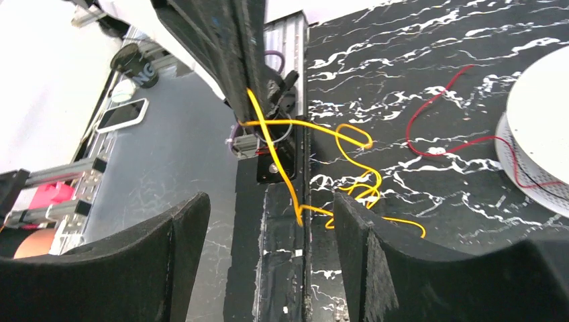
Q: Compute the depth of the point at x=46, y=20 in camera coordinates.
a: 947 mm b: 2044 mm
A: b
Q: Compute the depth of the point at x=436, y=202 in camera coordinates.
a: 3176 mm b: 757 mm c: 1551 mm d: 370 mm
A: d
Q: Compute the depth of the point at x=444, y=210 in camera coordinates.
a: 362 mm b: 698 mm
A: a
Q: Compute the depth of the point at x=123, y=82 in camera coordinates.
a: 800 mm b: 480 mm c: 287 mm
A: a
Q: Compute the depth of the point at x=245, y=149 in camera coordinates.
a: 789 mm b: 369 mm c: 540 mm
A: c
